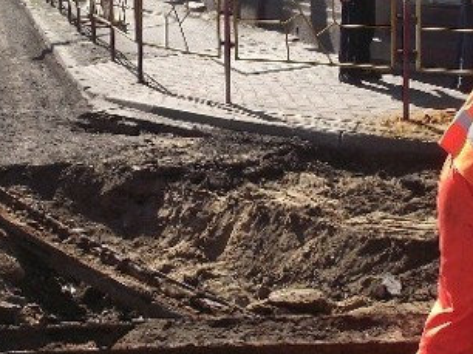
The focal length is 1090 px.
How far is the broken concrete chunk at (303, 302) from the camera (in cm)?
585.9
